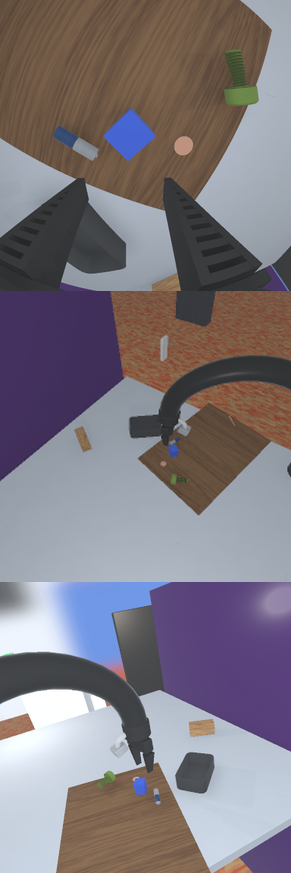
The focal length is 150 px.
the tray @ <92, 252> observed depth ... 20.9 cm
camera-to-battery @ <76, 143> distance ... 14.1 cm
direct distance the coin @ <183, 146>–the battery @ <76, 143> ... 11.3 cm
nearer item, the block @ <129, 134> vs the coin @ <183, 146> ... The block
